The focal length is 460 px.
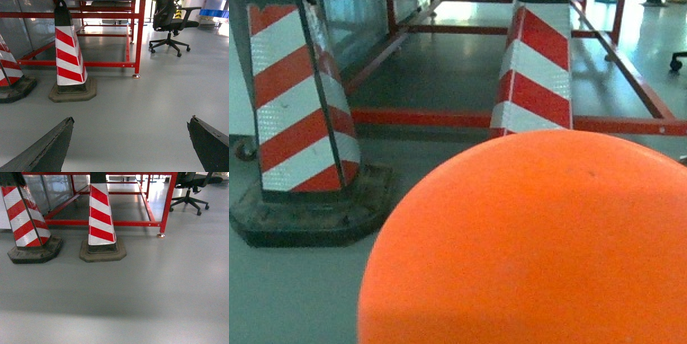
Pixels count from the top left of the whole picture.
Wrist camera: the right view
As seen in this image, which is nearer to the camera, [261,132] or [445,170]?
[445,170]

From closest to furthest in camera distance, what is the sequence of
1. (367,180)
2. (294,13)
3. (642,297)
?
(642,297) → (294,13) → (367,180)

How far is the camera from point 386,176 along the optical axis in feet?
4.065

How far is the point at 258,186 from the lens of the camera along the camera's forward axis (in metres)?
1.160

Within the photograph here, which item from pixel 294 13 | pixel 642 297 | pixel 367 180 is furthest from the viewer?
pixel 367 180

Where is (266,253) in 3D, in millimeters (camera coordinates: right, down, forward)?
(-436, 187, 1057)

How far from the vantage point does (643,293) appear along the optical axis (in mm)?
68

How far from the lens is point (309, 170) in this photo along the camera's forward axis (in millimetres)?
1061

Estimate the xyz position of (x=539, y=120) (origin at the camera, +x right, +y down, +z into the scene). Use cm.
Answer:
(18.2, -11.7, 102.4)

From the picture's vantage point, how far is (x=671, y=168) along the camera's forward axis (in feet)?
0.266

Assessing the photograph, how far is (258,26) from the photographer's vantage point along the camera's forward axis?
0.946m

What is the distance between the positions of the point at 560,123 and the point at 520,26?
231 mm

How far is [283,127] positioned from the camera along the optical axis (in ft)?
3.358

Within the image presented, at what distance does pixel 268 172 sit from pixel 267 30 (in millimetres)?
306

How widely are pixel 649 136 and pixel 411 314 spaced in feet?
5.437

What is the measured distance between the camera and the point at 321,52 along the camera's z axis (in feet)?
3.344

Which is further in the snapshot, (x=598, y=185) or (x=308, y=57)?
(x=308, y=57)

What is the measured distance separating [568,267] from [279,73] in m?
1.013

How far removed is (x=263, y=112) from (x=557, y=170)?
1032 millimetres

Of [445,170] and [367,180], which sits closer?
[445,170]

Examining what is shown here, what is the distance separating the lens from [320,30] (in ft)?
3.338

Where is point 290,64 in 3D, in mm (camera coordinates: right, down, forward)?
(-345, -222, 974)

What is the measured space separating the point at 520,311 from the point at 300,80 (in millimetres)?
1002
